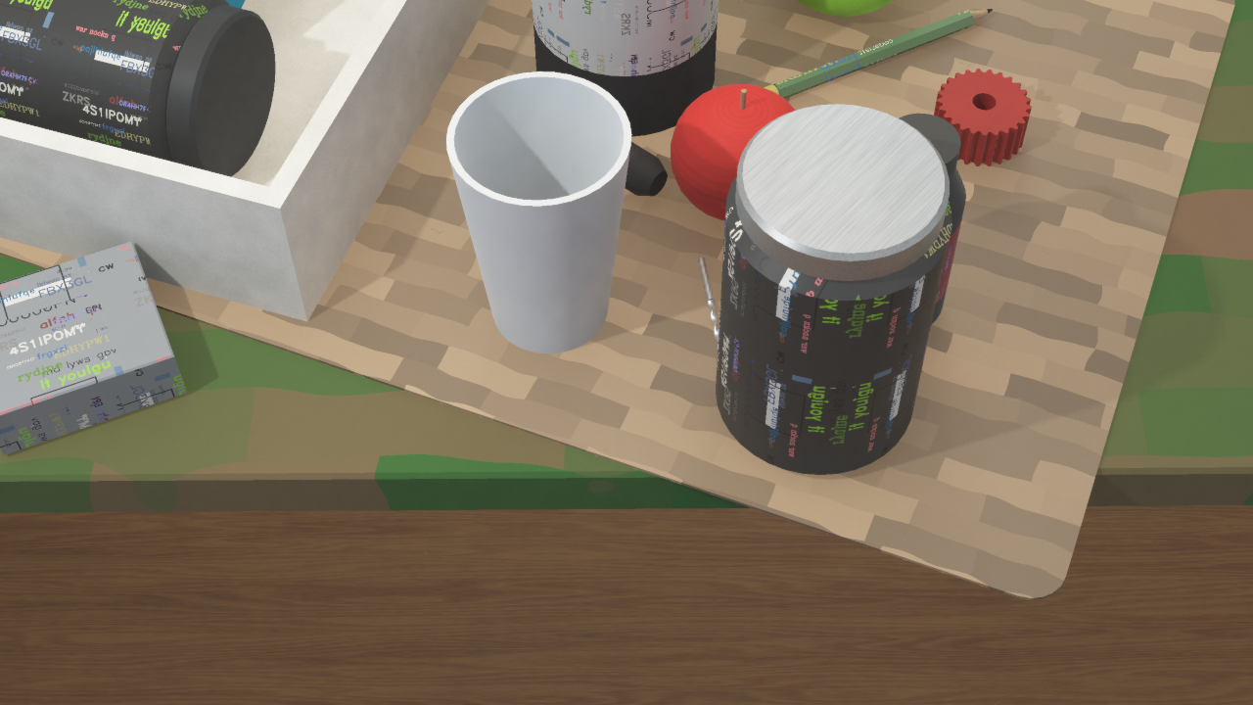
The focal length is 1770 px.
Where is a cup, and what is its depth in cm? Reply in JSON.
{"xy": [542, 240], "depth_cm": 69.8}
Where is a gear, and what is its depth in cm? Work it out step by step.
Pixel: (985, 115)
Edge pixels: (969, 163), (991, 71)
Size in the image = sqrt((991 - 969)^2 + (163 - 71)^2) = 95 px
Physical size ≈ 4.6 cm
Distance = focal length * physical size / size in the image = 1770 * 4.6 / 95 = 85.7 cm
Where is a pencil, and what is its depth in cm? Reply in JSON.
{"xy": [877, 53], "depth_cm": 87.2}
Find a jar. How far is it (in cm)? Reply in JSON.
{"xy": [141, 75], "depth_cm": 76.6}
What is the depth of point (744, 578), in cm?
149.1
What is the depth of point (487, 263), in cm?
73.1
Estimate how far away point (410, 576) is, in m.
1.495
